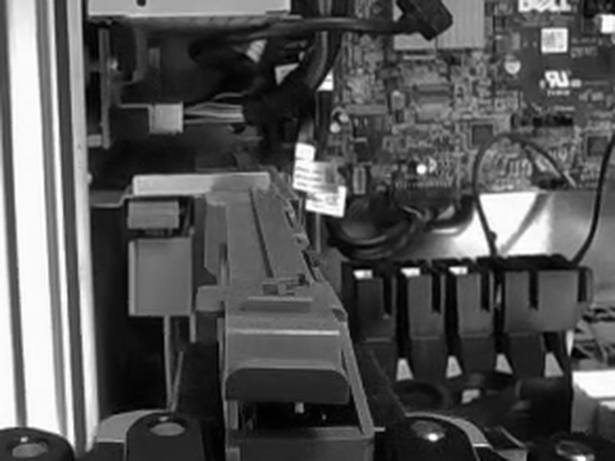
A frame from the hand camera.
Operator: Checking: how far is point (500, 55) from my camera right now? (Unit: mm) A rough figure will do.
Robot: 415
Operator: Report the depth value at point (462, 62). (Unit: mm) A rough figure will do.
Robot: 411
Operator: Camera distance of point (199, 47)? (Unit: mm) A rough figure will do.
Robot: 335
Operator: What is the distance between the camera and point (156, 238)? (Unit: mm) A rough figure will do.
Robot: 271
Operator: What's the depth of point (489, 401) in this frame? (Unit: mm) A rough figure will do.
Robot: 357
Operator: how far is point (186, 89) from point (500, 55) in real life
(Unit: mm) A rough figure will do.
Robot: 156
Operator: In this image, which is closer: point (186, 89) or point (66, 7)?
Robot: point (66, 7)
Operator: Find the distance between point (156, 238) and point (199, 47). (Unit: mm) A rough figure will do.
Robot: 102
